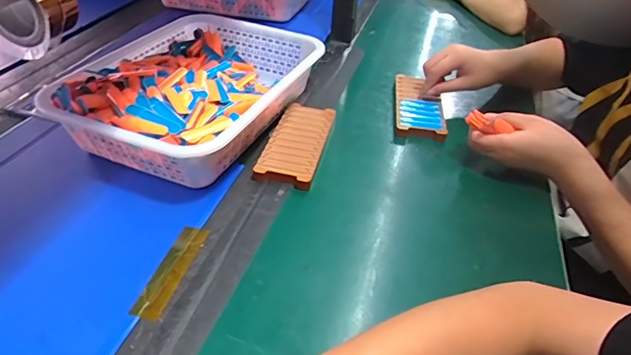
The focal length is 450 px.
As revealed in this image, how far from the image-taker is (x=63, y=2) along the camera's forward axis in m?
0.569

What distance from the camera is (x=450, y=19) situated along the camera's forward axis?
1.070 metres

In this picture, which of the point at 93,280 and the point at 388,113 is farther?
the point at 388,113

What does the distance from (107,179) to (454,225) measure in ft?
1.384

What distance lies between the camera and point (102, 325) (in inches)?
15.68

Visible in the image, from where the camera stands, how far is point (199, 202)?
20.53 inches

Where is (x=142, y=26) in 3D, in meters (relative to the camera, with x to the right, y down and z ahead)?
(-0.369, -0.322, 0.949)

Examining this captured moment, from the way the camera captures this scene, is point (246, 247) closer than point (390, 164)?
Yes

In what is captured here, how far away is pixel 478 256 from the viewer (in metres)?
0.493

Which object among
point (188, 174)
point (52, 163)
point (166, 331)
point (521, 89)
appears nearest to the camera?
point (166, 331)

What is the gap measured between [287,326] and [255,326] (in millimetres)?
29

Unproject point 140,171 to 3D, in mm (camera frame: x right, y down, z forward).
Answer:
(-216, -7, 550)

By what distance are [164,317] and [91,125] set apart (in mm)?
237

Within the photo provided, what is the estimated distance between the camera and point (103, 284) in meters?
0.433

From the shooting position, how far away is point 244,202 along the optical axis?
0.525 meters

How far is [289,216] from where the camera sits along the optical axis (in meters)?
0.511

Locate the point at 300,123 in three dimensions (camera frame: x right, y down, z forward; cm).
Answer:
(-2.1, -7.7, 63.9)

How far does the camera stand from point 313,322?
16.27 inches

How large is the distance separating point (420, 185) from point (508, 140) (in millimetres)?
125

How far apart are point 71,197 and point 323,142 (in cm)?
31.5

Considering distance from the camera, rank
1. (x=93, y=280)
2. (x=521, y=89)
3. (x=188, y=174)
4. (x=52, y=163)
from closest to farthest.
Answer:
(x=93, y=280)
(x=188, y=174)
(x=52, y=163)
(x=521, y=89)

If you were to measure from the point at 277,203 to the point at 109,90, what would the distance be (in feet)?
0.808
